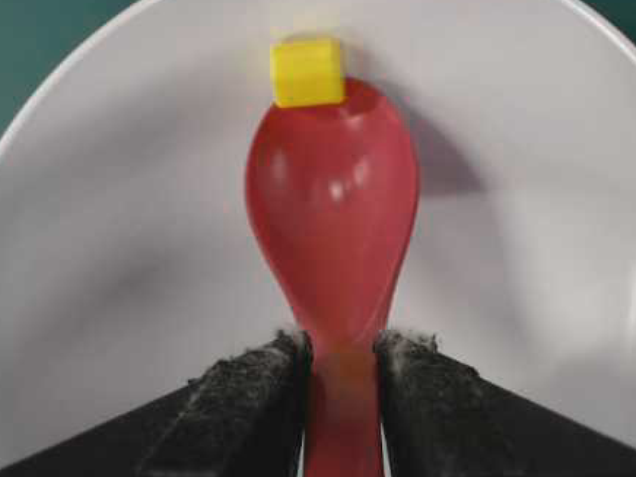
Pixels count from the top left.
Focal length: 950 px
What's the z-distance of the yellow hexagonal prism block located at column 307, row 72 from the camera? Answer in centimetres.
The depth is 19.6cm.

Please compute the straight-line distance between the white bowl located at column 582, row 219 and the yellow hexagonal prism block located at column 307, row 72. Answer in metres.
Roughly 0.067m in a straight line.

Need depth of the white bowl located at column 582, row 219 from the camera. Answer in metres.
Approximately 0.207m.

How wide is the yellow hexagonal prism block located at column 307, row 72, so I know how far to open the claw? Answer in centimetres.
1.5cm

